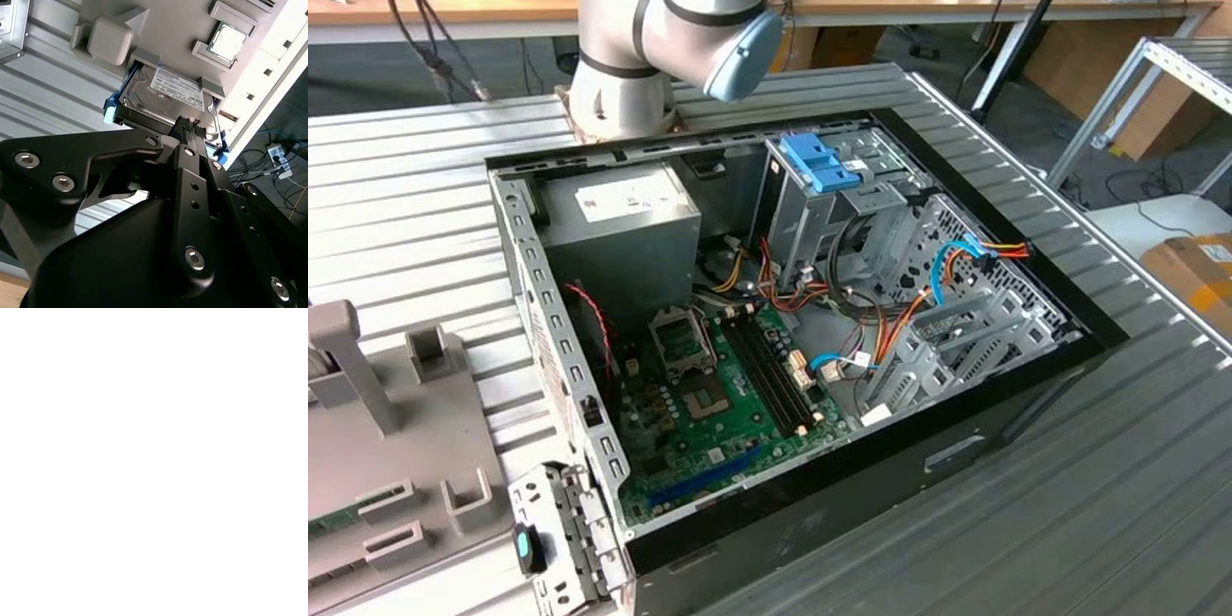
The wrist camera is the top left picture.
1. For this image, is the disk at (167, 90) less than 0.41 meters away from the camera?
Yep
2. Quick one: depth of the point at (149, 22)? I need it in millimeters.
307 millimeters
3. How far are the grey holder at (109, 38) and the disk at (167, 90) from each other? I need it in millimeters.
87 millimeters
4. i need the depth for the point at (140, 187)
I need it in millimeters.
112 millimeters
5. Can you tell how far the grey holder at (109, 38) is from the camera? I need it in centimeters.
19.3 centimeters
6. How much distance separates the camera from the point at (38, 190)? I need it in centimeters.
6.8 centimeters
